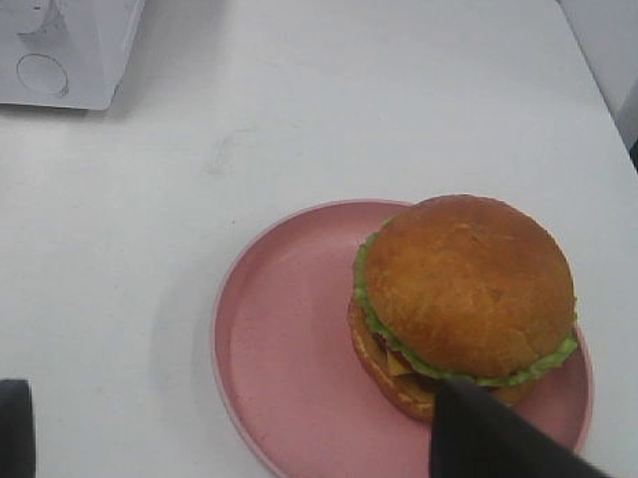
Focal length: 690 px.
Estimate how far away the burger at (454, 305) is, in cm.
35.3
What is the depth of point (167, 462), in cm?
36.7
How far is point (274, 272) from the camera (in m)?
0.437
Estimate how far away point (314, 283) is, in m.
0.436
